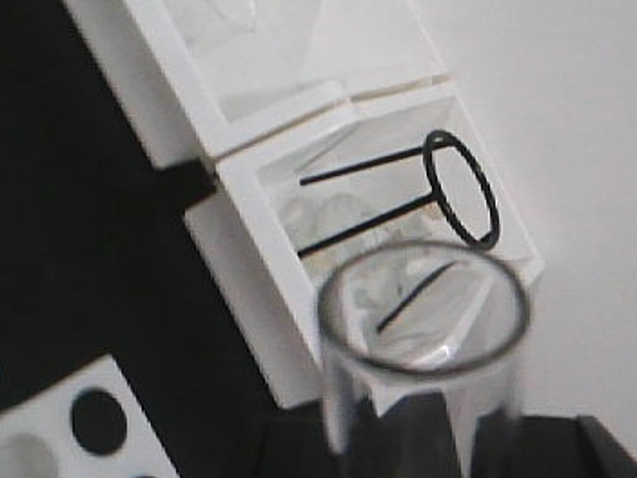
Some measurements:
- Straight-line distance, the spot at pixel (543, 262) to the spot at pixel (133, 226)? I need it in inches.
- Best guess: 11.9 inches.
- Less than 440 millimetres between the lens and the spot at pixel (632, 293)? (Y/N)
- N
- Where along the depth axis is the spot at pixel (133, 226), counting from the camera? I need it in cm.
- Close to 51.3 centimetres.
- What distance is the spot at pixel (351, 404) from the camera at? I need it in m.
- The spot at pixel (351, 404) sits about 0.092 metres away.
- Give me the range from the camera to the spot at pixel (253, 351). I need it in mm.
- 517 millimetres.
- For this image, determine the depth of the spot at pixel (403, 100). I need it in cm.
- About 61.2 centimetres from the camera.
